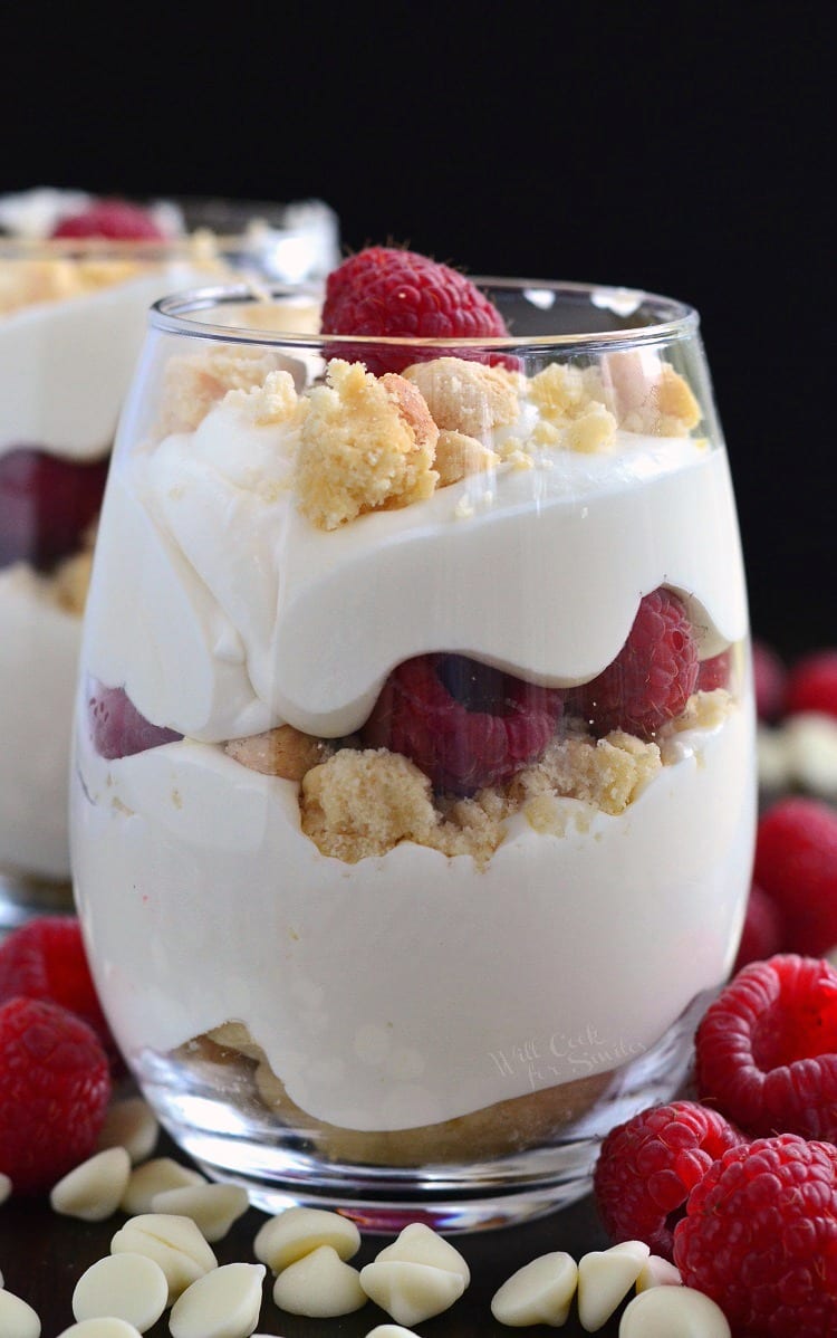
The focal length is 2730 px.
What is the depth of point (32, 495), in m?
0.441
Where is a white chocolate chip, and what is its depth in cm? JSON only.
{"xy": [411, 1289], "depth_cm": 32.5}
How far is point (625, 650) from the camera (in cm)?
32.8
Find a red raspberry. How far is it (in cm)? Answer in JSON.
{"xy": [461, 722], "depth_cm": 32.1}
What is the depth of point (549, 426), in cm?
32.8
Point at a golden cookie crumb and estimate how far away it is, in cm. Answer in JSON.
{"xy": [364, 446], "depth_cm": 31.7}
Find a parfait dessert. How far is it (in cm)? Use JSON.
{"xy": [413, 736], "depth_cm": 32.1}
